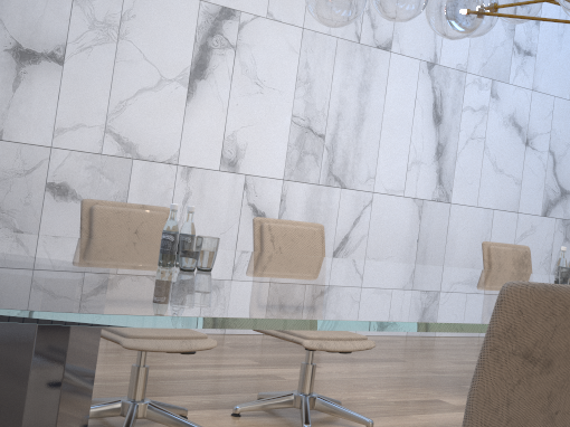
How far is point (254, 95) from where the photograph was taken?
306 inches

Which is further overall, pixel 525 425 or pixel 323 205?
pixel 323 205

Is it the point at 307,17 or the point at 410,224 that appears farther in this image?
the point at 410,224

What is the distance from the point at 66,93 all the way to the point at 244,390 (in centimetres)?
248

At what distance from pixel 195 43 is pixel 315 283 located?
14.1 ft

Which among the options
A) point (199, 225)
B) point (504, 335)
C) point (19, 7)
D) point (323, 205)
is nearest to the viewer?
point (504, 335)

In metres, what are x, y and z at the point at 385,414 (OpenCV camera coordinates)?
(0.55, 1.10, 5.54)

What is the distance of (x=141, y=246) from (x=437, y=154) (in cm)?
530

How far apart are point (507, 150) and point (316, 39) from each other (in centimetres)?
264

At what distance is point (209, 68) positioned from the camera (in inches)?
296

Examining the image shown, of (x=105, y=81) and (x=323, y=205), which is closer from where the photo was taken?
(x=105, y=81)

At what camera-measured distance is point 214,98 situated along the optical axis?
24.8ft

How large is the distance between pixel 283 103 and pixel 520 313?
19.0 ft

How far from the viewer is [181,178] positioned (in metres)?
7.46

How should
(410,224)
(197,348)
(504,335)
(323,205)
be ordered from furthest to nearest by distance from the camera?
(410,224)
(323,205)
(197,348)
(504,335)

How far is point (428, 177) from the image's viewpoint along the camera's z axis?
9.05 meters

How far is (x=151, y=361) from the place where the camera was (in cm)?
630

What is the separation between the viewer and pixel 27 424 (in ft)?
9.01

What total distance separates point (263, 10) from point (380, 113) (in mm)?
1511

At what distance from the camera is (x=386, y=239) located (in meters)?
8.80

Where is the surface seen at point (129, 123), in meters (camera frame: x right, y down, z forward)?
(-1.11, -0.65, 7.15)

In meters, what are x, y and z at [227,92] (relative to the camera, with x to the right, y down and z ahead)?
(-0.44, -0.94, 7.63)

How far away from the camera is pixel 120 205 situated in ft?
15.8
